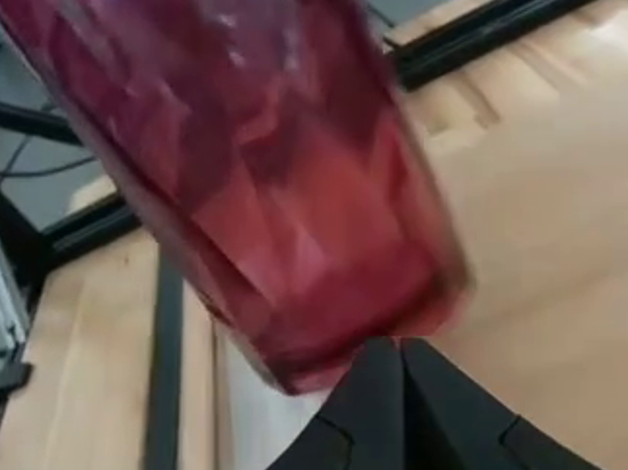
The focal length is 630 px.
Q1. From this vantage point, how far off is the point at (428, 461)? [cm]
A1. ~7.9 centimeters.

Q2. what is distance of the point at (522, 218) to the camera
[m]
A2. ~0.215 meters.

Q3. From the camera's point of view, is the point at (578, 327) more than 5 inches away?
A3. Yes.

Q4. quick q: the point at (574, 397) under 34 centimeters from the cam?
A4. Yes.

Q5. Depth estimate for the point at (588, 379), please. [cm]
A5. ~16.0 centimeters.

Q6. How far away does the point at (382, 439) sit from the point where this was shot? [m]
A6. ~0.068 meters.

